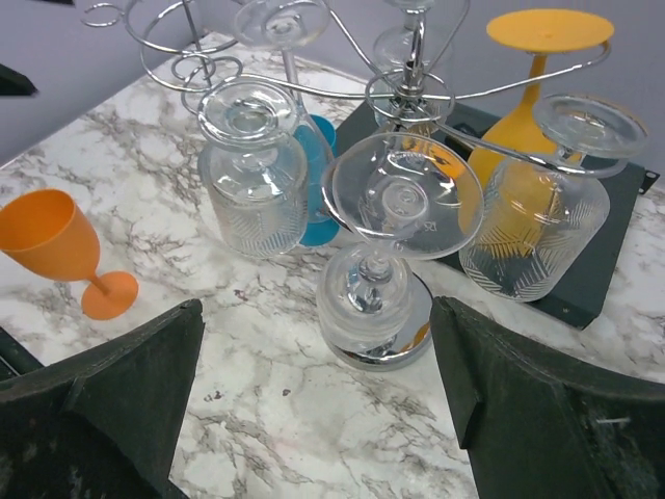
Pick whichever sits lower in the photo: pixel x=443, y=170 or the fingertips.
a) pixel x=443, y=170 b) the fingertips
b
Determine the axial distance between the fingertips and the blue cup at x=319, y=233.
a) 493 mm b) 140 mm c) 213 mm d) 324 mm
d
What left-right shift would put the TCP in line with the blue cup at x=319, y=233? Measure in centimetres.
1.6 cm to the left.
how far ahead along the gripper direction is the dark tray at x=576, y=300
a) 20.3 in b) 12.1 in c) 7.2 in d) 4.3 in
c
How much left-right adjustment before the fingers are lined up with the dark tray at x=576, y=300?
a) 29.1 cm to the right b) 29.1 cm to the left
a
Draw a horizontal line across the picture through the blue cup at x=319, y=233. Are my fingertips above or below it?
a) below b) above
a
